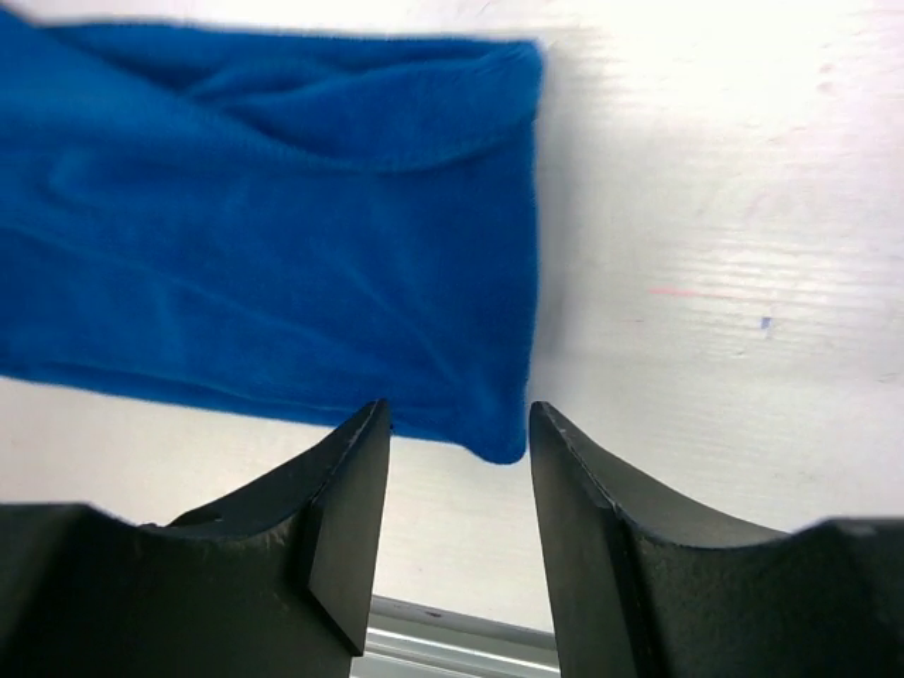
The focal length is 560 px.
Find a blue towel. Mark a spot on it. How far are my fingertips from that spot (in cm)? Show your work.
Where the fingertips would meet: pixel (458, 414), depth ≈ 14.9 cm
Blue towel: pixel (280, 226), depth ≈ 20.1 cm
Forward = object depth - fingertip depth = 20.1 - 14.9 = 5.2 cm
Right of the fingertips ≈ -6.5 cm
Down from the fingertips ≈ -6.2 cm
Total distance = √(forward² + right² + down²) = √(5.2² + (-6.5)² + (-6.2)²) = 10.4 cm
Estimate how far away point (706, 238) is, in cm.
18.0
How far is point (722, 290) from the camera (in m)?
0.185
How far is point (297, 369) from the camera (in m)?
0.225
